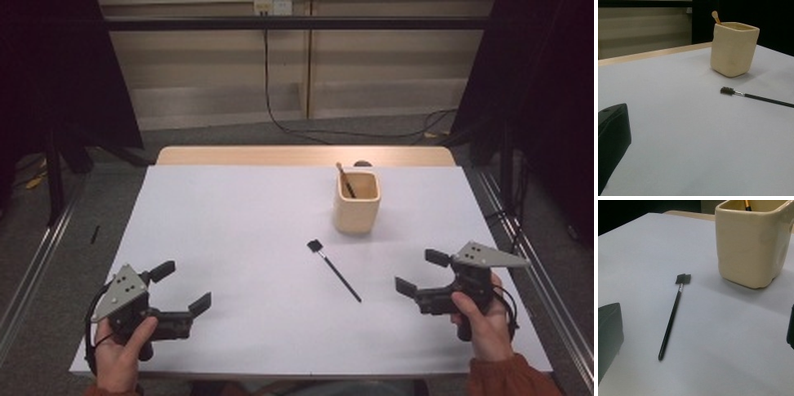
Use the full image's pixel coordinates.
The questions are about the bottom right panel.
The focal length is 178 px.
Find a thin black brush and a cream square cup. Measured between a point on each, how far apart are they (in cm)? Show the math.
Thin black brush: at (672, 316), depth ≈ 24.5 cm
Cream square cup: at (753, 242), depth ≈ 20.8 cm
Offset across the image ≈ 13.4 cm
Depth offset = 24.5 − 20.8 = 3.7 cm
Distance = √(offset across the image² + depth offset²) = √(13.4² + 3.7²) = 13.9 cm
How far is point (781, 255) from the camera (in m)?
0.240
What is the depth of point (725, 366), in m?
0.183
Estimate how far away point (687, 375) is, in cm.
18.3
